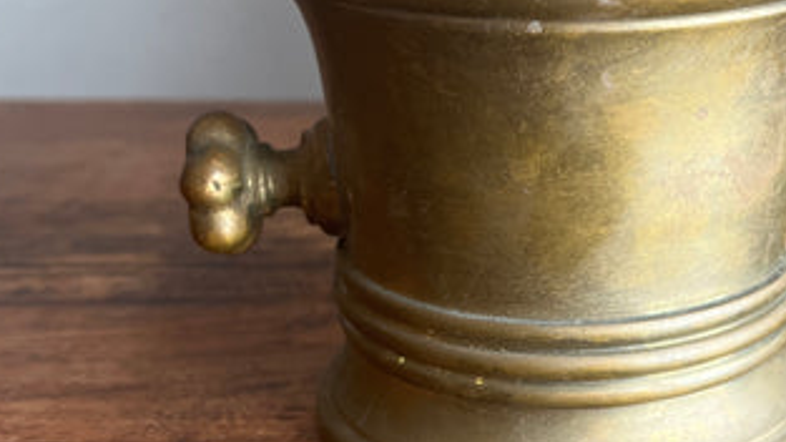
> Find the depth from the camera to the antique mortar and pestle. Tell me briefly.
It's about 40 cm away.
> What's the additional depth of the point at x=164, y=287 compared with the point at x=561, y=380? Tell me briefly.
by 12 cm
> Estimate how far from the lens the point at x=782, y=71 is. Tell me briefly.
Its depth is about 41 cm.
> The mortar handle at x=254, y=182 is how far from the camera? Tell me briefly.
Looks like 44 cm.
